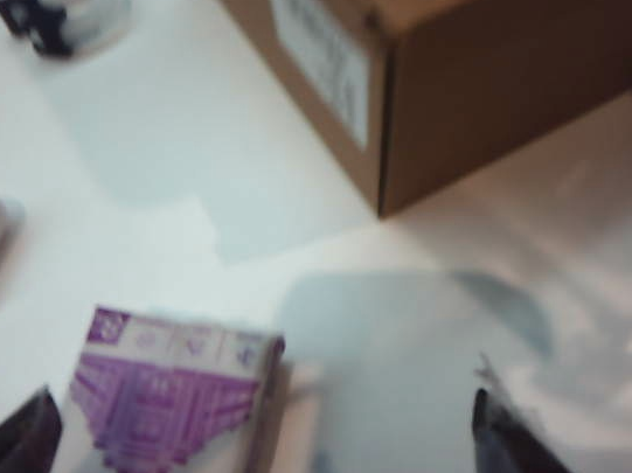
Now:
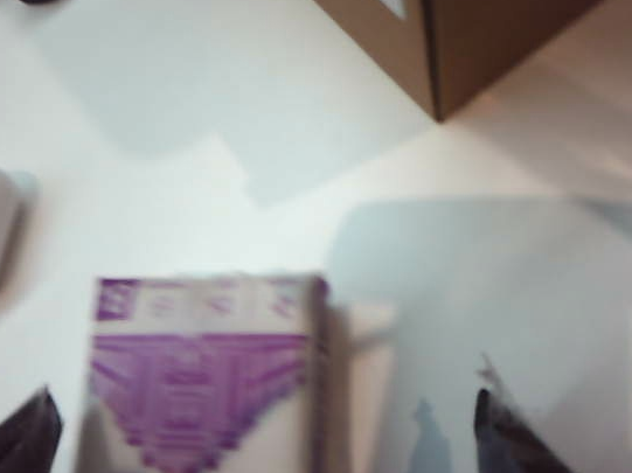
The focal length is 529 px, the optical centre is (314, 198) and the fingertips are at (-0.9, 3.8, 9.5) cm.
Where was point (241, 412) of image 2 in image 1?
[194, 436]
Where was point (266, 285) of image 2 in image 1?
[235, 337]
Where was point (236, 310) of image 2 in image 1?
[206, 352]
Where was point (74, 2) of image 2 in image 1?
[85, 64]
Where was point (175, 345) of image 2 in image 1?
[149, 372]
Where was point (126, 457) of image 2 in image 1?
[91, 457]
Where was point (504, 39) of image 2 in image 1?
[437, 168]
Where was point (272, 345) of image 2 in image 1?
[230, 386]
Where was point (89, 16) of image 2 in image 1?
[98, 79]
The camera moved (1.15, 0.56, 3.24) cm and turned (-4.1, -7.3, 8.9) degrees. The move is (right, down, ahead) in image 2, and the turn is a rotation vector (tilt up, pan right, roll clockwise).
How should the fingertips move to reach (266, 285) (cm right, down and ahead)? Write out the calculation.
Same point in image 1: (235, 337)
Lens distortion: small
Corrected for the turn = (235, 337) rotated by (4.1, 7.3, -8.9) degrees = (322, 301)
Shift in x = 322 - 266 = 56 px
Pixels from centre = 322 - 314 = 8 px
Depth = (focal length * move right - pixels from centre * move ahead) / shift = (529 * 1.15 - 8 * 3.24) / 56 = (608.35 - 25.92) / 56 = 582.43 / 56 = 10.4 cm
Right of the camera = (x - centre x) * depth / focal length = (266 - 314) * 10.4 / 529 = -0.9 cm
Down from the camera = (y - centre y) * depth / focal length = (285 - 198) * 10.4 / 529 = 1.7 cm
From the fingertips = (right, down, depth) - fingertips = (-0.9, 1.7, 10.4) - (-0.9, 3.8, 9.5) = (0.0, -2.1, 0.9) cm
Would the fingertips close on that exact spot? no
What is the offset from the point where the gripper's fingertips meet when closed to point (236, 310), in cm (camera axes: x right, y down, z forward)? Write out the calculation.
Same point in image 1: (206, 352)
Lens distortion: small
Corrected for the turn = (206, 352) rotated by (4.1, 7.3, -8.9) degrees = (297, 319)
Shift in x = 297 - 236 = 61 px
Pixels from centre = 297 - 314 = -17 px
Depth = (focal length * move right - pixels from centre * move ahead) / shift = (529 * 1.15 - (-17) * 3.24) / 61 = (608.35 - (-55.08)) / 61 = 663.43 / 61 = 10.9 cm
Right of the camera = (x - centre x) * depth / focal length = (236 - 314) * 10.9 / 529 = -1.6 cm
Down from the camera = (y - centre y) * depth / focal length = (310 - 198) * 10.9 / 529 = 2.3 cm
From the fingertips = (right, down, depth) - fingertips = (-1.6, 2.3, 10.9) - (-0.9, 3.8, 9.5) = (-0.7, -1.5, 1.4) cm
Would the fingertips close on that exact spot? no
